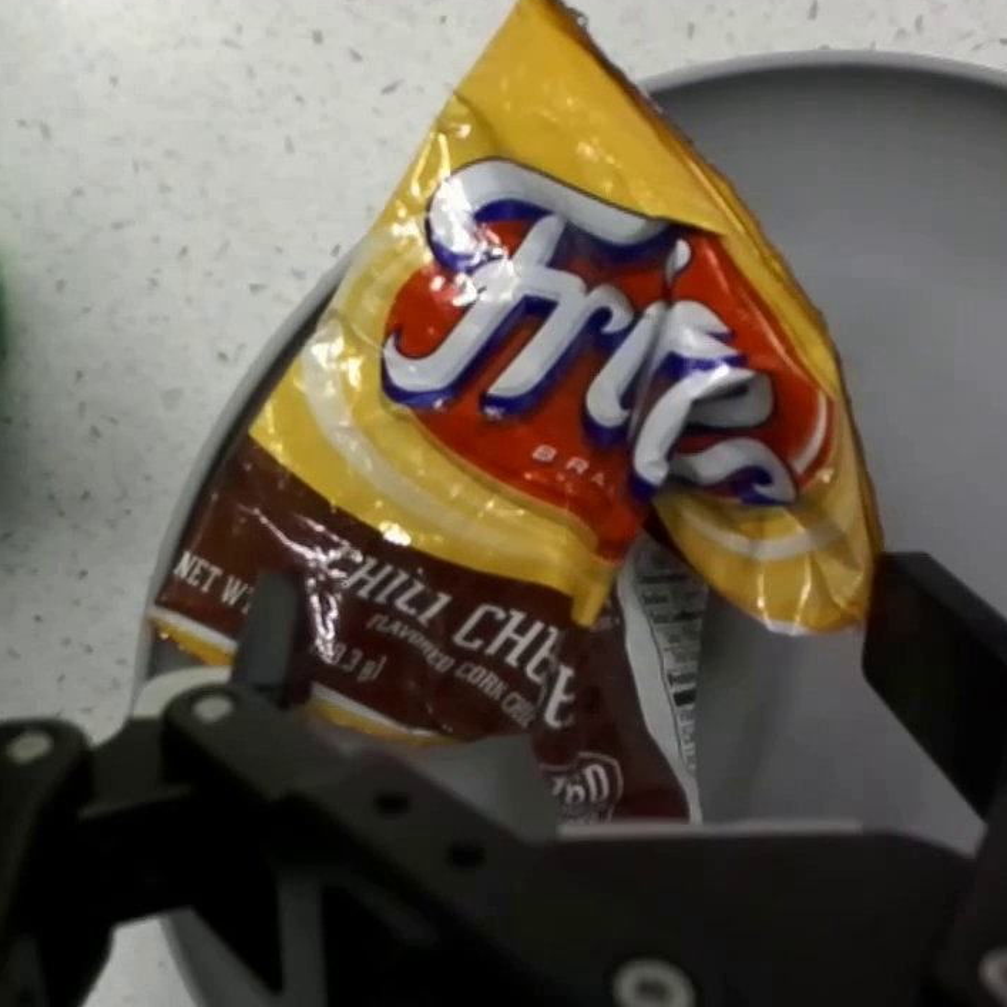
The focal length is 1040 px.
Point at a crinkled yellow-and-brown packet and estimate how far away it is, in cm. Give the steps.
Location: (564, 375)
Edges: (418, 738), (746, 212)
Size in the image = √((746 - 418)² + (738 - 212)²) = 620 px
Actual size ≈ 11.0 cm
Depth = focal length × actual size / size in the image = 1040 × 11.0 / 620 = 18.5 cm
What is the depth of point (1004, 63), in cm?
20.5
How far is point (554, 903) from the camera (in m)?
0.076
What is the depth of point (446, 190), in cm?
17.6
